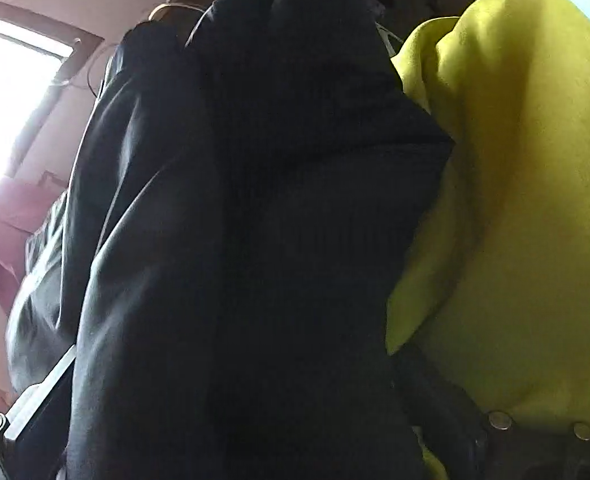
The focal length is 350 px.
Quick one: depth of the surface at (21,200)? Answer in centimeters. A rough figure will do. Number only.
73
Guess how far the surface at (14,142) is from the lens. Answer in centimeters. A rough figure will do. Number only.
80
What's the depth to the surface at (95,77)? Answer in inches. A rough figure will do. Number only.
37
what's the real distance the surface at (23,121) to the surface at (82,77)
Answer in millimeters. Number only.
269
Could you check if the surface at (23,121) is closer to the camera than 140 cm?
yes
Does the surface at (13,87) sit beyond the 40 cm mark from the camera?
yes
